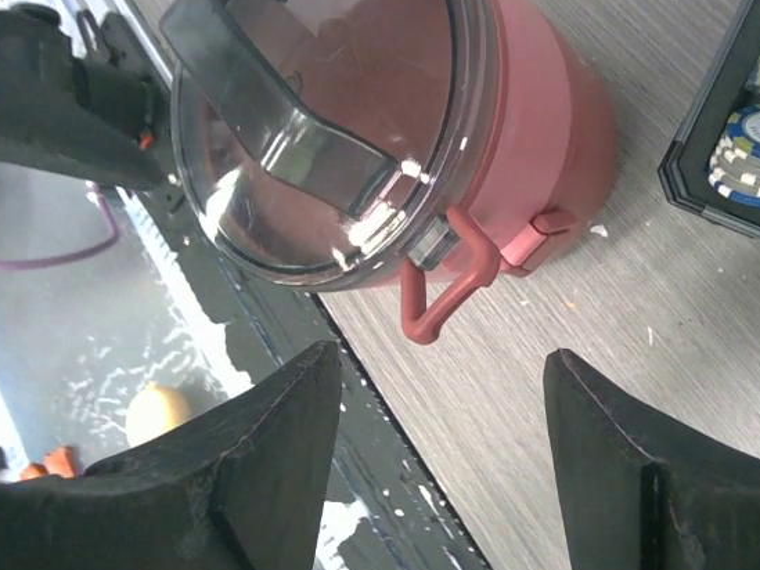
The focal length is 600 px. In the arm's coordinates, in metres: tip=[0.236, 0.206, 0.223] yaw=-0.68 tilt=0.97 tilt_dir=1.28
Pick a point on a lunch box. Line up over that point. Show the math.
Lunch box: at (537, 101)
Where the gripper would land: (628, 319)
Gap right in the image ≈ 0.000 m
Gap up in the image ≈ 0.083 m
Image right, in the arm's axes = (cos(yaw), sin(yaw)) = (cos(-0.68), sin(-0.68)) = (0.778, -0.629)
Image up, in the arm's axes = (-sin(yaw), cos(yaw)) = (0.629, 0.778)
Move = gap right × image right + gap up × image up = 0.000 × (0.778, -0.629) + 0.083 × (0.629, 0.778) = (0.052, 0.065) m
New position = tip + move = (0.236, 0.206) + (0.052, 0.065) = (0.288, 0.271) m
Length of the move = √(0.052² + 0.065²) = 0.083 m
Lined up already (within 0.02 m)? 0.083 ≥ 0.02, so no
